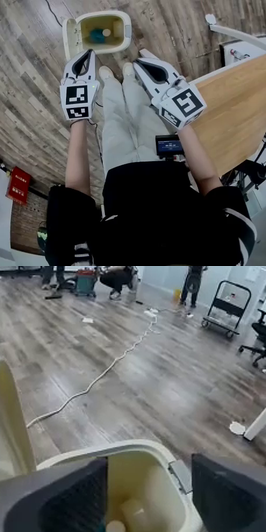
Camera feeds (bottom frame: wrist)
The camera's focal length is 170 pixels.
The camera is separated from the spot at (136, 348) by 1.52m.
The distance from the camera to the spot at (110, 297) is 2.68m.
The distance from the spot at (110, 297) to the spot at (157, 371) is 2.10m.
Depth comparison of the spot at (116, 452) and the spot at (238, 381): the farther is the spot at (238, 381).
